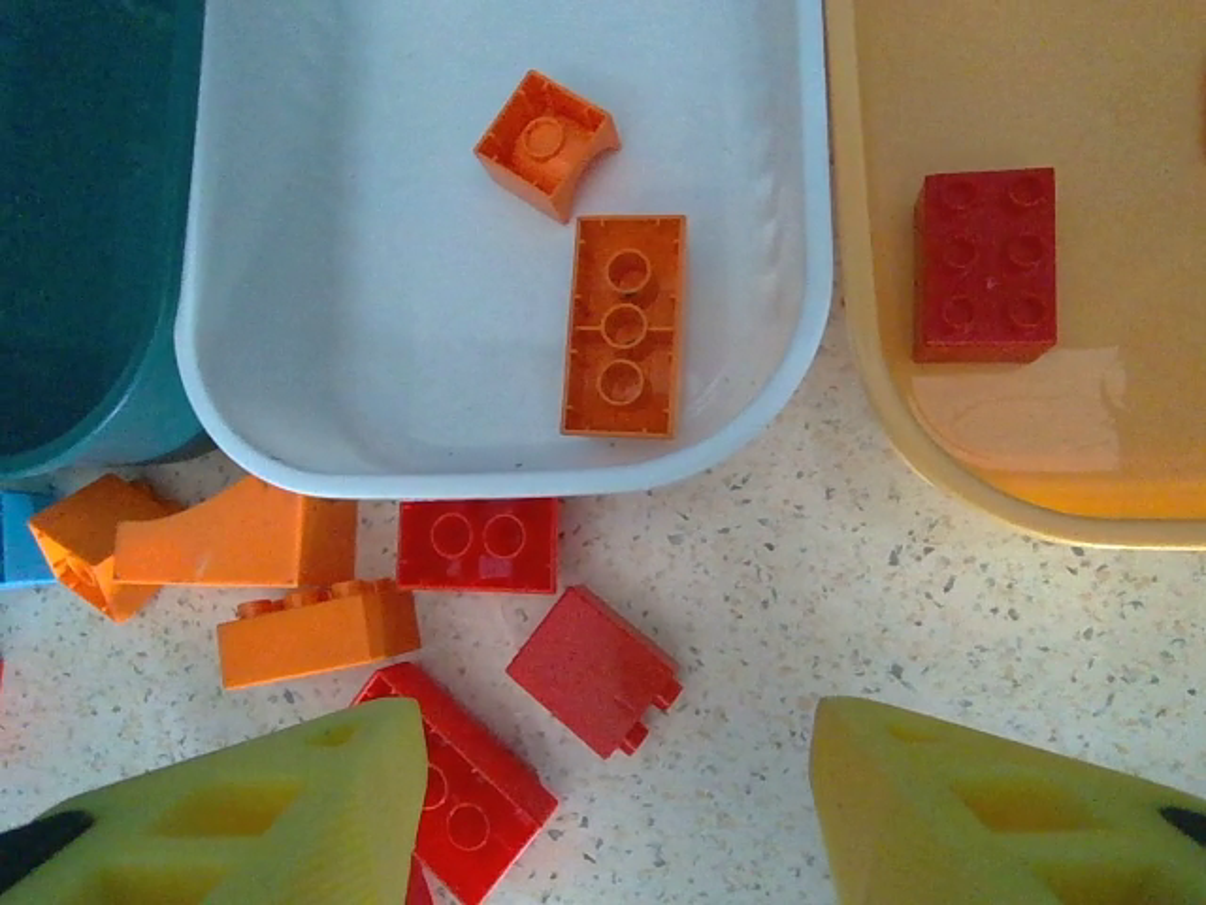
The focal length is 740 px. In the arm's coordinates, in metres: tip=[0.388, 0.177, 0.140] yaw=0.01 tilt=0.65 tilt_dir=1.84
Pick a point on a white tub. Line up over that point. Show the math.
White tub: pixel (377, 359)
Going straight down, the gripper lands at: (696, 647)
Gap right in the picture: about -0.101 m
Gap up in the picture: about 0.092 m
Picture right, in the arm's axes = (cos(yaw), sin(yaw)) = (cos(0.01), sin(0.01)) = (1.000, 0.010)
Picture up, in the arm's axes = (-sin(yaw), cos(yaw)) = (-0.010, 1.000)
Move = gap right * picture right + gap up * picture up = -0.101 * (1.000, 0.010) + 0.092 * (-0.010, 1.000) = (-0.102, 0.091) m
New position = tip + move = (0.388, 0.177) + (-0.102, 0.091) = (0.286, 0.268) m
Distance to move = sqrt((-0.102)^2 + 0.091^2) = 0.137 m
Already lined up (within 0.02 m)? 0.137 >= 0.02, so no
